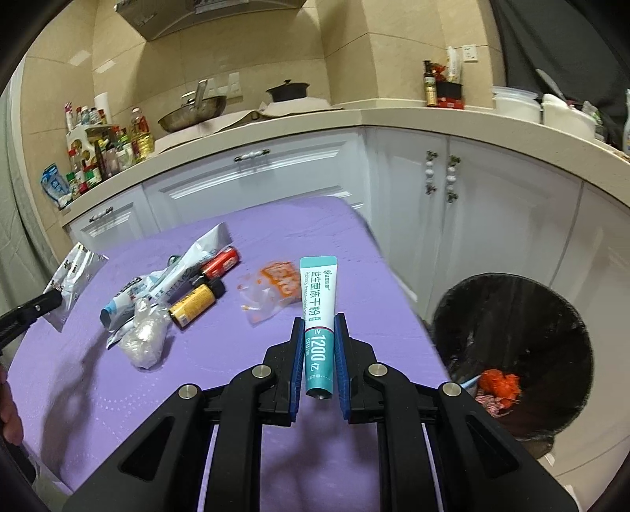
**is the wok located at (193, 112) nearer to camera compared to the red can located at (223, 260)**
nope

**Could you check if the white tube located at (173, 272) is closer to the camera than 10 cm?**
nope

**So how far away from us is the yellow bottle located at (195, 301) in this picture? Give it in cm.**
Its depth is about 22.7 cm.

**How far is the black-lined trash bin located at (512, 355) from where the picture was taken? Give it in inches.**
Roughly 12.0 in.

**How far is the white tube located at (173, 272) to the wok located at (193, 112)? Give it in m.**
It's about 0.804 m.

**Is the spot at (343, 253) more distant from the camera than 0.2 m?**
yep

